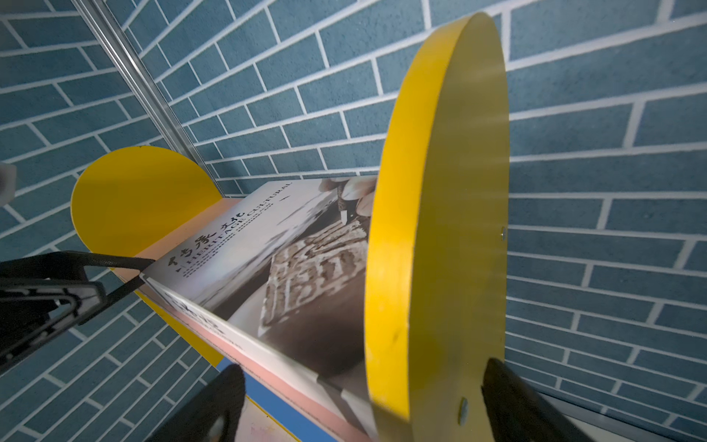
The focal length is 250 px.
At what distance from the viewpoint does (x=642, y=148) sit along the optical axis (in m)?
0.214

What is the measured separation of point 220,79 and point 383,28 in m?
0.297

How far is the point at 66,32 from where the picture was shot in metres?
0.427

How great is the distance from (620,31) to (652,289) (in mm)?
250

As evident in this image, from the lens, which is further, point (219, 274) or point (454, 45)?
point (219, 274)

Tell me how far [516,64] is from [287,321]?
27.2cm

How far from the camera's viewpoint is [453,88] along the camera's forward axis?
0.234 feet

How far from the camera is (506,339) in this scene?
16.86 inches

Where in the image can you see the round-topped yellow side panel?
(440, 192)

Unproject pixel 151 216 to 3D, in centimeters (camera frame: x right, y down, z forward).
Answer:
(-34.9, -2.4, 41.7)

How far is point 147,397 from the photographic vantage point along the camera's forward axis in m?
0.557

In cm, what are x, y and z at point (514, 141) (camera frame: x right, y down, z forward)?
(16.0, -8.7, 25.8)

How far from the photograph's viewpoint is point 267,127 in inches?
16.56

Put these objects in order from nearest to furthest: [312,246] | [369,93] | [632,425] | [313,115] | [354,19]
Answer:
[312,246] < [354,19] < [369,93] < [313,115] < [632,425]

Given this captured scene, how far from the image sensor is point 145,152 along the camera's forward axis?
40.4 cm

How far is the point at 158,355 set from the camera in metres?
0.569

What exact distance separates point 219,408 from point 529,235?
34.2 cm

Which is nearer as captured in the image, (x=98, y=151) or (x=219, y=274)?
(x=219, y=274)
